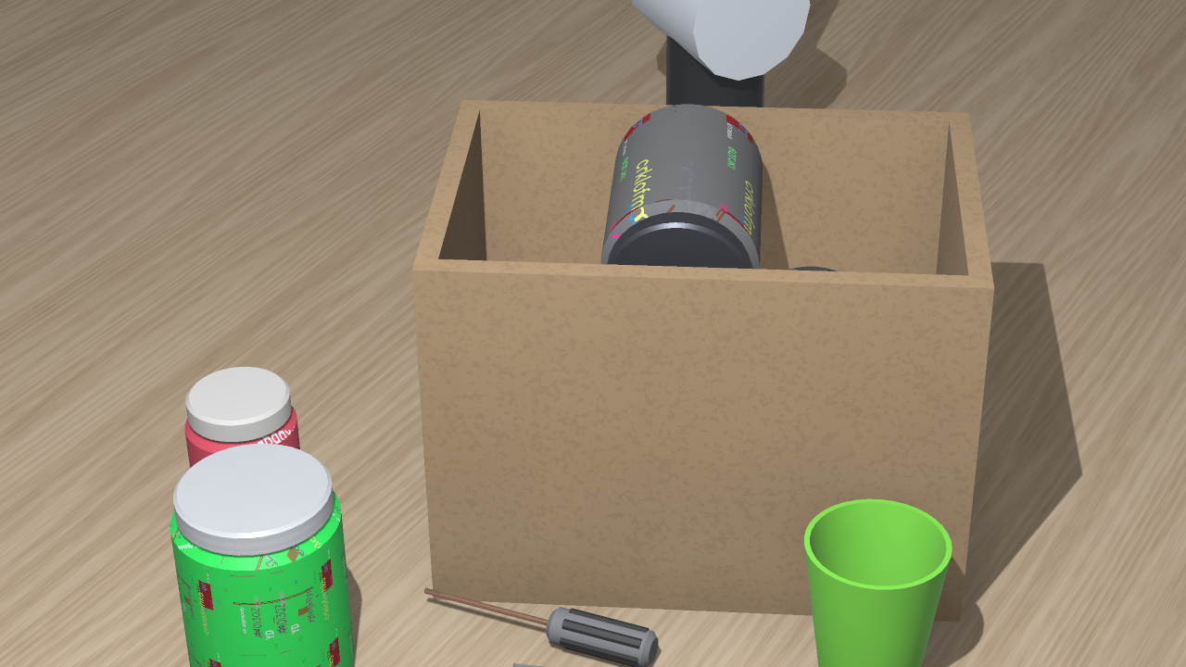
<question>Judge whether the screwdriver at 585,633 lies more than 3 m away from the camera. (yes/no)</question>
<answer>no</answer>
<question>How far is the jar at 686,193 from where the picture was taken?</question>
<answer>1.2 m</answer>
<question>Compute the depth of pixel 921,513 in camera coordinates.</question>
<answer>1.2 m</answer>
<question>Camera-to-pixel 973,159 range?</question>
<answer>1.2 m</answer>
<question>Camera-wise, pixel 132,78 or the cup at 875,559, which is closer?</question>
<answer>the cup at 875,559</answer>
<question>Which one is more distant from the lens: pixel 775,74 or pixel 257,552?</question>
<answer>pixel 775,74</answer>
<question>Estimate the distance between the camera and pixel 675,643.</question>
<answer>1.2 m</answer>
<question>Camera-to-pixel 628,78 range?</question>
<answer>1.8 m</answer>
